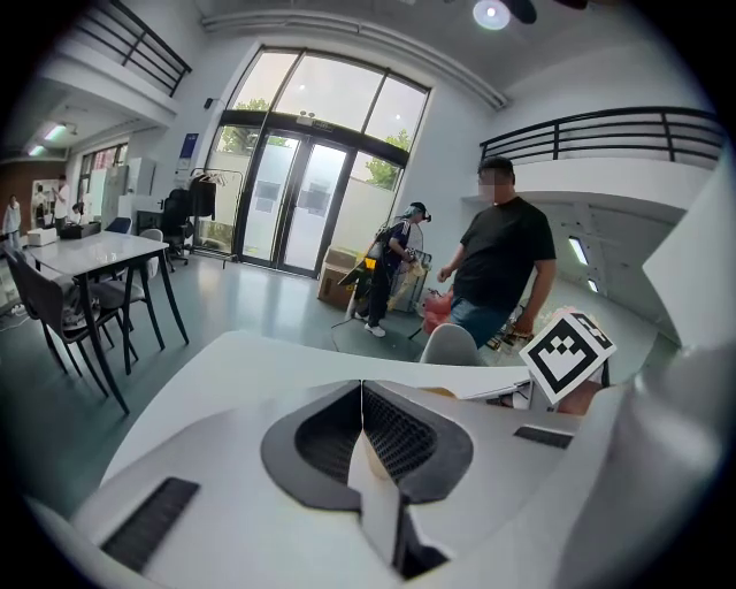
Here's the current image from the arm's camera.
* **sensor-to-spot at (x=339, y=185) distance:** 8.9ft
* **the spot at (x=499, y=269) distance to camera:** 2.7ft
* **range to the spot at (x=431, y=189):** 9.0ft
* **the spot at (x=316, y=375) depth estimate:** 1.0ft
* **point-to-point distance the spot at (x=431, y=189)–the spot at (x=316, y=375):** 11.2ft
* **depth at the spot at (x=408, y=190):** 8.8ft
